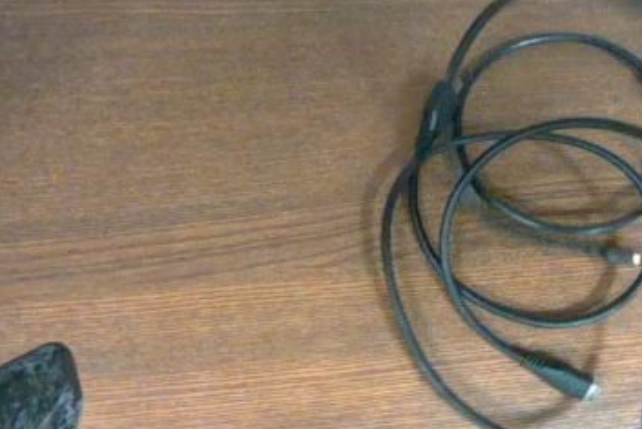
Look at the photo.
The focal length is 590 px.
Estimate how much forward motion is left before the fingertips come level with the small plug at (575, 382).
18.0 cm.
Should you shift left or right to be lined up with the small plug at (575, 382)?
Right.
